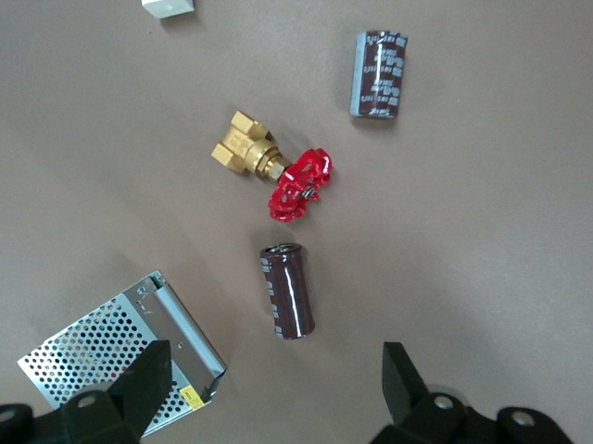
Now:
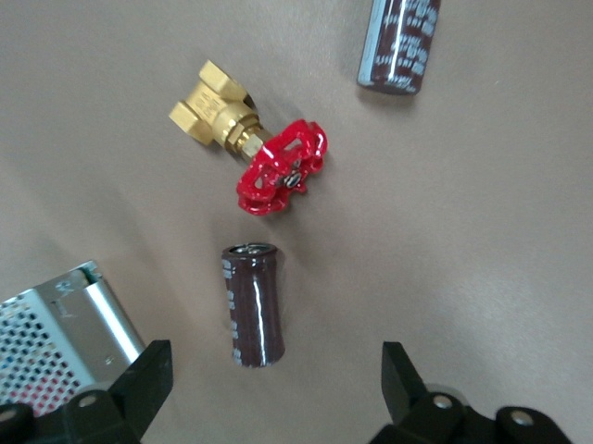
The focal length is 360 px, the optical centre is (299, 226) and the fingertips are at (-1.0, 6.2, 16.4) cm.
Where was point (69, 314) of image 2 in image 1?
[149, 311]
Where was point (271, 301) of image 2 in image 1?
[301, 287]
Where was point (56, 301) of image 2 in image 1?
[139, 301]
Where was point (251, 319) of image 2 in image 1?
[287, 301]
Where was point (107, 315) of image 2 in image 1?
[173, 310]
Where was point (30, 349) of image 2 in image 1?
[124, 339]
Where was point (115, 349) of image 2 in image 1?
[183, 336]
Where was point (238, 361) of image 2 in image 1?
[280, 335]
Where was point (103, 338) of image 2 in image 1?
[173, 328]
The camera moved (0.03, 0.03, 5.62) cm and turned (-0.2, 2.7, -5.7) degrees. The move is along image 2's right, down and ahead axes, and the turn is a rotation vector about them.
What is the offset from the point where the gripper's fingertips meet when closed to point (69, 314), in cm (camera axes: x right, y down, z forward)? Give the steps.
Same point in image 1: (149, 311)
Lens distortion: small
Corrected for the turn = (149, 311) rotated by (0.2, -2.7, 5.7) degrees = (121, 295)
Parallax in x = 121 - 69 = 52 px
Pixels from centre = 121 - 299 = -178 px
Depth = (focal length × move right - pixels from centre × move ahead) / parallax = (360 × 0.03 - (-178) × 5.62) / 52 = (10.8 - (-1000.36)) / 52 = 1011.16 / 52 = 19.4 cm
Right of the camera ≈ -12.5 cm
Down from the camera ≈ 4.9 cm
Offset = (right, down, depth) - fingertips = (-12.5, 4.9, 19.4) - (-1.0, 6.2, 16.4) = (-11.5, -1.3, 3.0) cm
Between the fingers? no
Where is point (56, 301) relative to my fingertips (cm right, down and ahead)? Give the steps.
Same point in image 1: (139, 301)
Lens distortion: small
Corrected for the turn = (139, 301) rotated by (0.2, -2.7, 5.7) degrees = (112, 284)
Parallax in x = 112 - 56 = 56 px
Pixels from centre = 112 - 299 = -187 px
Depth = (focal length × move right - pixels from centre × move ahead) / parallax = (360 × 0.03 - (-187) × 5.62) / 56 = (10.8 - (-1050.94)) / 56 = 1061.74 / 56 = 19.0 cm
Right of the camera ≈ -13.0 cm
Down from the camera ≈ 4.0 cm
Offset = (right, down, depth) - fingertips = (-13.0, 4.0, 19.0) - (-1.0, 6.2, 16.4) = (-12.0, -2.2, 2.6) cm
Between the fingers? no
